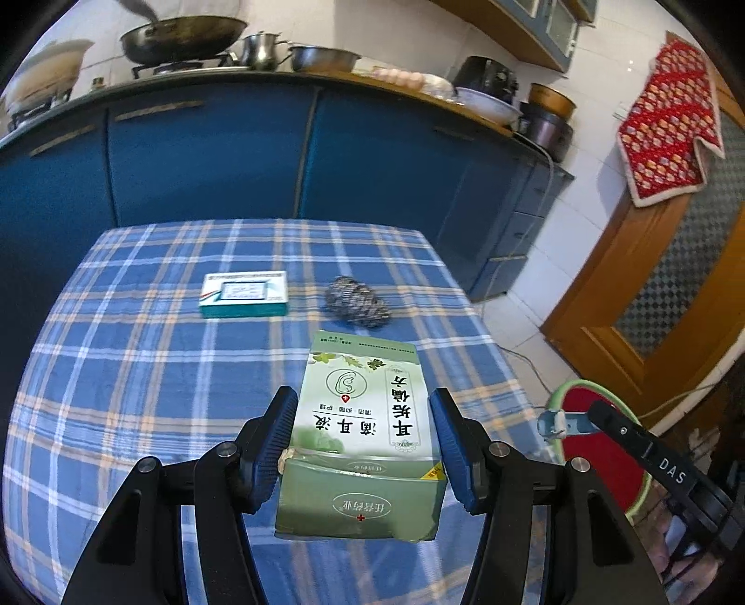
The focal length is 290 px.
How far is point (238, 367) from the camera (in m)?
0.23
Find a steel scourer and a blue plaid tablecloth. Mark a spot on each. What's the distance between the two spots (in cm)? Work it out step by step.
Steel scourer: at (355, 300), depth ≈ 27.6 cm
Blue plaid tablecloth: at (139, 372), depth ≈ 19.6 cm
Difference across the image ≈ 20.5 cm
Depth difference = 27.6 - 19.6 = 8.0 cm
Straight-line distance = √(difference across the image² + depth difference²) = √(20.5² + 8.0²) = 22.0 cm
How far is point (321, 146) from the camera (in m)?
0.49
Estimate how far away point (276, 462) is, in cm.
8.3
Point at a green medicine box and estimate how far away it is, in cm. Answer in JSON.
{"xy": [367, 419], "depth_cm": 10.3}
